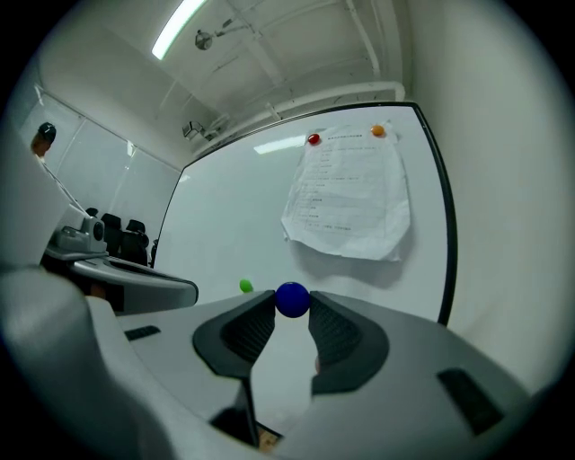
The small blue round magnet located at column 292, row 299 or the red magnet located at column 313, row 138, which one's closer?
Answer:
small blue round magnet
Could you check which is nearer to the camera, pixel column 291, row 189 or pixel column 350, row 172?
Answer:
pixel column 350, row 172
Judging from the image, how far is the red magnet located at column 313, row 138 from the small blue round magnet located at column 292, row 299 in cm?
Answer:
32.8
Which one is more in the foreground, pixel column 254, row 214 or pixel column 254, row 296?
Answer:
pixel column 254, row 296
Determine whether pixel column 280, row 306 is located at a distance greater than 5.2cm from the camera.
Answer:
Yes
